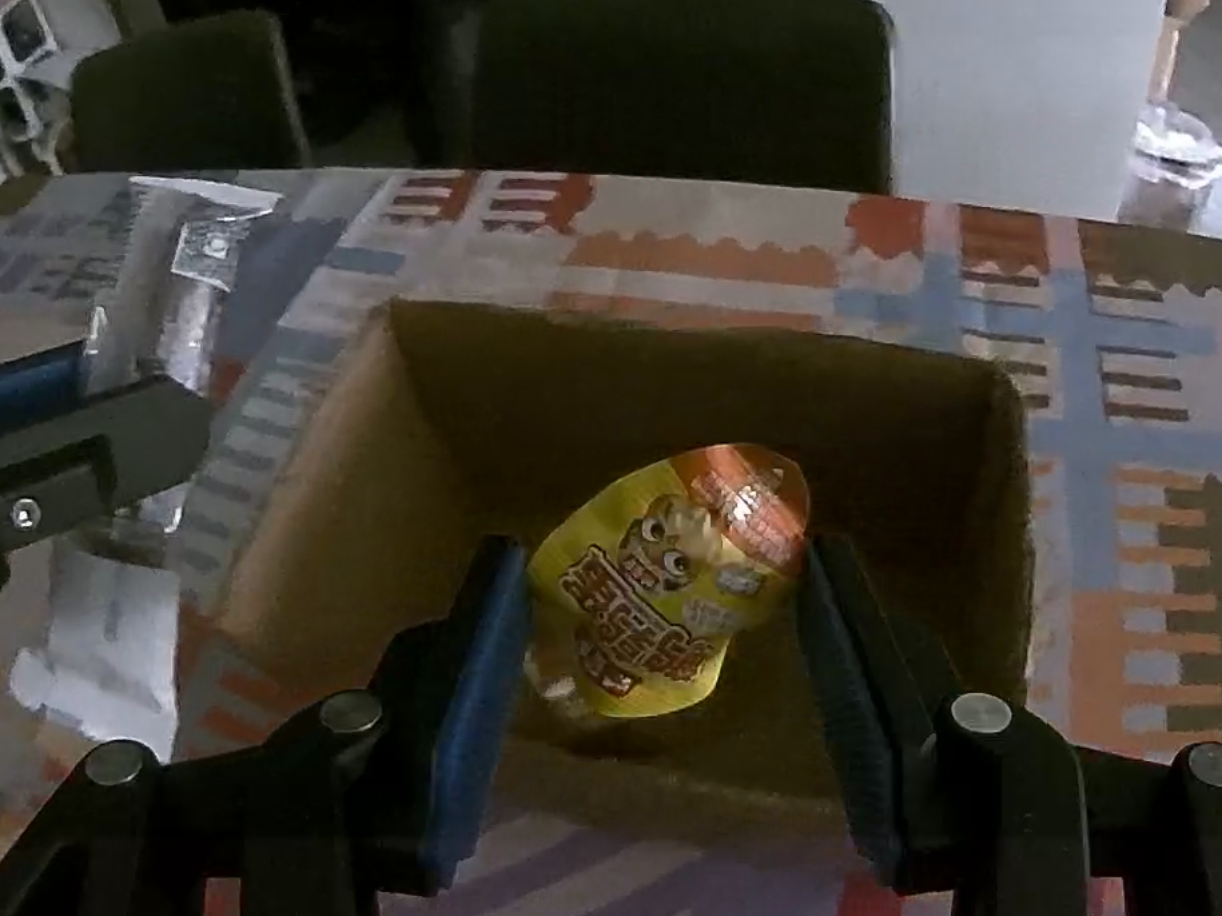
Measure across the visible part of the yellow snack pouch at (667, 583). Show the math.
Actual size ≈ 3.1 cm
Edges: (577, 508), (735, 640)
Size in pixels = √((735 - 577)² + (640 - 508)²) = 206 px
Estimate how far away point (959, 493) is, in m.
0.295
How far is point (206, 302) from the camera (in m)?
0.131
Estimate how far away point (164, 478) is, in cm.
11.7
